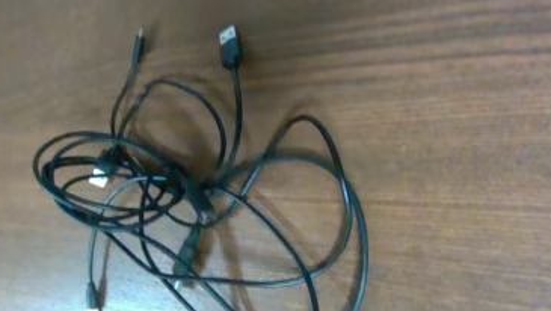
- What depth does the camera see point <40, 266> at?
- 42 cm
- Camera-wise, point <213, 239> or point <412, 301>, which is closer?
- point <412, 301>
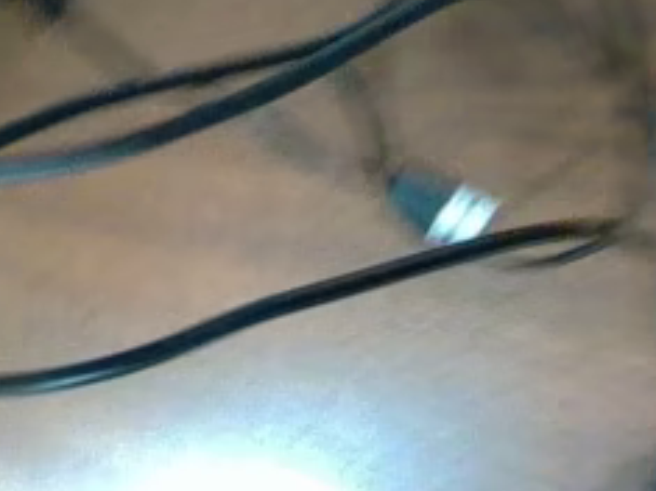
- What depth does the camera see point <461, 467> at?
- 34 cm
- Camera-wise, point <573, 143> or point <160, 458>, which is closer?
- point <573, 143>
